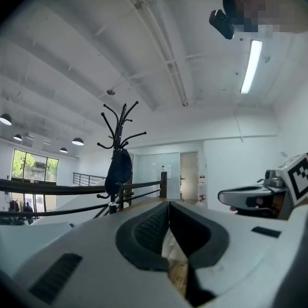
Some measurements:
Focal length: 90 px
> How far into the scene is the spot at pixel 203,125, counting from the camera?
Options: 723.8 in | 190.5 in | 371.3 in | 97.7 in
97.7 in
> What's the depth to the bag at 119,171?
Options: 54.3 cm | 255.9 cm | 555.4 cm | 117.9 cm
54.3 cm
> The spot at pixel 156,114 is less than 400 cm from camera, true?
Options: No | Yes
Yes
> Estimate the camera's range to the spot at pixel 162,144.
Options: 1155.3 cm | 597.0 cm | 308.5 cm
308.5 cm
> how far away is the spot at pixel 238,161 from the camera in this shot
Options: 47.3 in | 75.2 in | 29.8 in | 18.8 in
75.2 in
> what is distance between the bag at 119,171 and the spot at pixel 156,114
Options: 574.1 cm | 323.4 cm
323.4 cm
